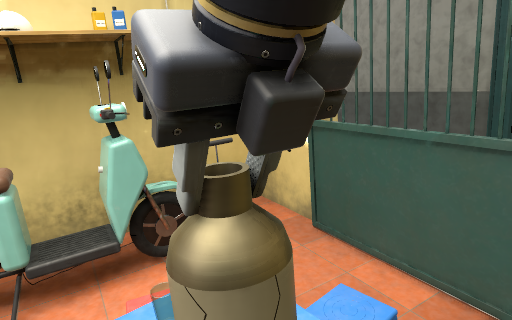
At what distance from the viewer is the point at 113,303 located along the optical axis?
1831 millimetres

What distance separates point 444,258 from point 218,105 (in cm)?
181.6

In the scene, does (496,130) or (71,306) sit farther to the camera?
(496,130)

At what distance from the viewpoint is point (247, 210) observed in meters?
0.244

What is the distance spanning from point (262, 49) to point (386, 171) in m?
1.840

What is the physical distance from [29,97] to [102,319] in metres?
1.485

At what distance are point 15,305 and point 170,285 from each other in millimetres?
2009

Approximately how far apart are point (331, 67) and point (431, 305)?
1784mm

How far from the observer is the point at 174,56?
0.135 m

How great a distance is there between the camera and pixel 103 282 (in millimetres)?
2036

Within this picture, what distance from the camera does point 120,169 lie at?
1.864 m

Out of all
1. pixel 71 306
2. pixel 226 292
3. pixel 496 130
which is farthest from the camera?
pixel 496 130

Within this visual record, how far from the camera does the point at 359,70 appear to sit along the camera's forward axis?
537.1 centimetres

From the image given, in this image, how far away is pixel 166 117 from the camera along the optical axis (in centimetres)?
15.1

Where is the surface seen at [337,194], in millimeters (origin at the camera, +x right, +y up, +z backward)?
(526, -223, -2217)

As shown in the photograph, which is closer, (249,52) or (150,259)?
(249,52)

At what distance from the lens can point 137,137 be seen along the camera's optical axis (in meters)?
2.619

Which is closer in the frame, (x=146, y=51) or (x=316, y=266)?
(x=146, y=51)

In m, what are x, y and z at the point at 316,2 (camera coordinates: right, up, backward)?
(0.023, 0.059, -0.130)

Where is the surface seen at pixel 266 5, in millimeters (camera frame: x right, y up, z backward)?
(4, 57, -126)

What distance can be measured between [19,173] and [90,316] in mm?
1139

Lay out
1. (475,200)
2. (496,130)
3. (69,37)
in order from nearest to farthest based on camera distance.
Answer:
(475,200)
(69,37)
(496,130)

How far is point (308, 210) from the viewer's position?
8.653 ft
